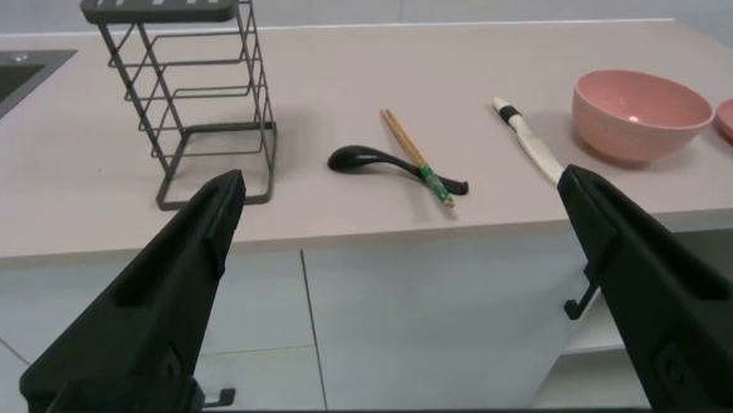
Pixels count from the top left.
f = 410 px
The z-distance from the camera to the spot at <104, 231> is 42.0 centimetres.
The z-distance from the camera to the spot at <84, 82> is 66.1 centimetres.
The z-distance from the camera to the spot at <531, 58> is 75.1 centimetres.
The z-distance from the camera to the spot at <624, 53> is 78.0 centimetres.
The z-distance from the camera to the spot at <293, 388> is 66.2 centimetres.
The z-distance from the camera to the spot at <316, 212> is 43.6 centimetres.
